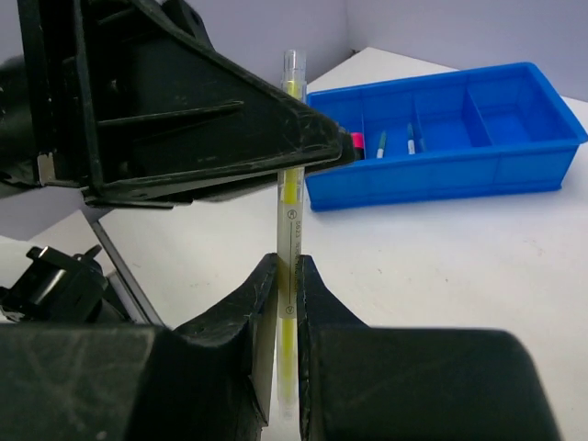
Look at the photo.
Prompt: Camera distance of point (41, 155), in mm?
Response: 125 millimeters

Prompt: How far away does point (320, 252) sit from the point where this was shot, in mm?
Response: 482 millimeters

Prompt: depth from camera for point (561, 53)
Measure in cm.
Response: 56.2 centimeters

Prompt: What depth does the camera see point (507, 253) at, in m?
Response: 0.425 meters

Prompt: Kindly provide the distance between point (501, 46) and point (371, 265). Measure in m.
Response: 0.476 meters

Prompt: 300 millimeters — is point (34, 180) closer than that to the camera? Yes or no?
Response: Yes

